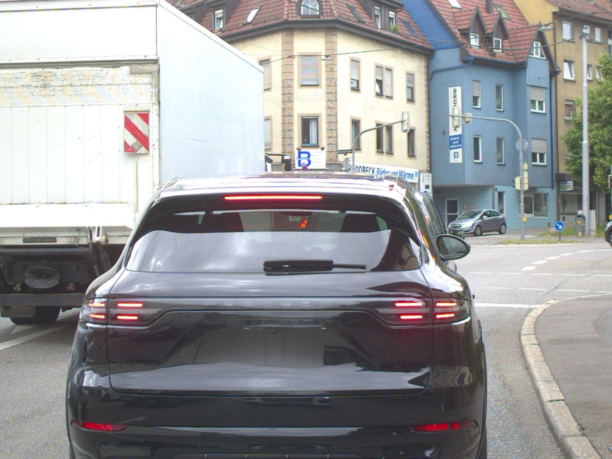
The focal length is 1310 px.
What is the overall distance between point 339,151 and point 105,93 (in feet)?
184

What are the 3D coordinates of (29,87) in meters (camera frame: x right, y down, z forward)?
(-2.81, -1.43, 13.32)

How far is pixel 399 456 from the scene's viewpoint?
555 cm

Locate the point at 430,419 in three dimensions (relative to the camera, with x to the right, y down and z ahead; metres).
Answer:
(0.54, 0.81, 5.67)

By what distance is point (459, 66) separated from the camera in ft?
256

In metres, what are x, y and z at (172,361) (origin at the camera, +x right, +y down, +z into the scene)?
(-0.57, 0.56, 5.58)

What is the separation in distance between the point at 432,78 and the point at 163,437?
73.4 m

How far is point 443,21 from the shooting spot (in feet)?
258

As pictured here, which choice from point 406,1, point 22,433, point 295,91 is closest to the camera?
point 22,433

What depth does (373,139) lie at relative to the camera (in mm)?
71579

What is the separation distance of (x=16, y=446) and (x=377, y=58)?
65.1 m

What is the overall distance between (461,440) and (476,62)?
242 ft

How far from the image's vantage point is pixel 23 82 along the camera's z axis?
43.8 ft

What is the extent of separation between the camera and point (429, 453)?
561 centimetres

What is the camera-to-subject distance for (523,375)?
11.1m

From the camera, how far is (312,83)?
69010 millimetres

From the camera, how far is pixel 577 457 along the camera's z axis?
7636mm

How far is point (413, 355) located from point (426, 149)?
72.1 m

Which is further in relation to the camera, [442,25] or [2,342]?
[442,25]

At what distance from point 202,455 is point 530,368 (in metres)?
6.58

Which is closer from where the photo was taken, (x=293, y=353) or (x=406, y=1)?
(x=293, y=353)

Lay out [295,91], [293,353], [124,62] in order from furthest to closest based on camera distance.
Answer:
1. [295,91]
2. [124,62]
3. [293,353]
